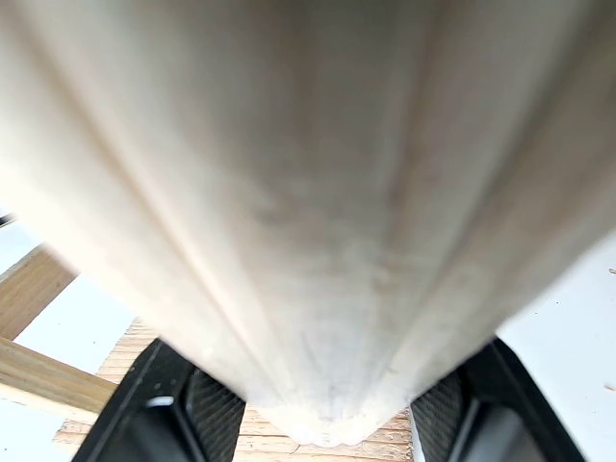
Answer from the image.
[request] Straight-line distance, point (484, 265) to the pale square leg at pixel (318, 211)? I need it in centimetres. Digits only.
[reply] 2.7
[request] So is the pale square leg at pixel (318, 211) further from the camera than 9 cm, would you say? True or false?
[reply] false
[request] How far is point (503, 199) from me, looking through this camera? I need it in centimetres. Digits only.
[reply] 3.9
